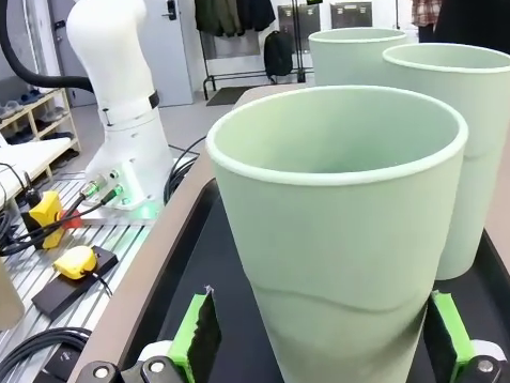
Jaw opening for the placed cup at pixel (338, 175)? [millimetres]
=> 69 mm
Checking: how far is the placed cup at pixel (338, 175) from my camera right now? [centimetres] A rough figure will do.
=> 9 cm
